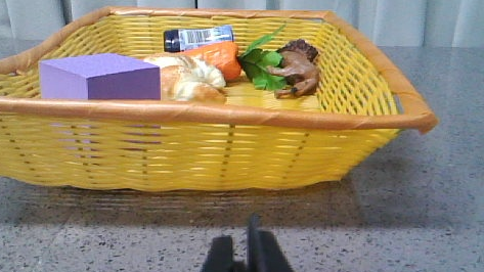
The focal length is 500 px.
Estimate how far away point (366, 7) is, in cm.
74.0
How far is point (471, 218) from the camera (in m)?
0.31
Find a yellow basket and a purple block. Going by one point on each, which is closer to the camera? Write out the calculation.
Yellow basket: at (257, 141), depth ~ 27.1 cm
Purple block: at (100, 76), depth ~ 32.2 cm
Depths: 27.1 < 32.2
Answer: yellow basket
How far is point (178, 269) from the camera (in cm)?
26.5
